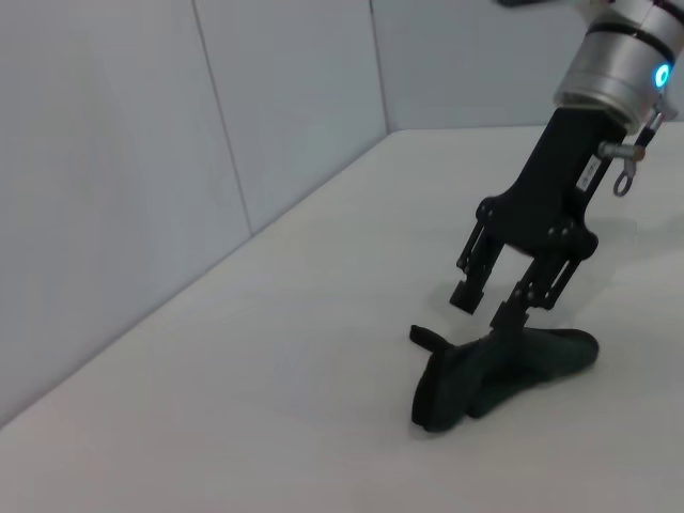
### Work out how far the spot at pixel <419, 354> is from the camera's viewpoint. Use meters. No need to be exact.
0.49 meters

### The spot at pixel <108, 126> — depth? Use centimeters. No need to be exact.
55 centimeters

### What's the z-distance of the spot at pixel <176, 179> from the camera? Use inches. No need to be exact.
25 inches

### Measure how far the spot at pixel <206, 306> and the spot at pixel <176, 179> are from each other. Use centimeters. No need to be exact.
13 centimeters

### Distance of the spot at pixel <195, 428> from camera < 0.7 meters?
yes

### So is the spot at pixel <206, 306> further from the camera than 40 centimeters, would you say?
yes

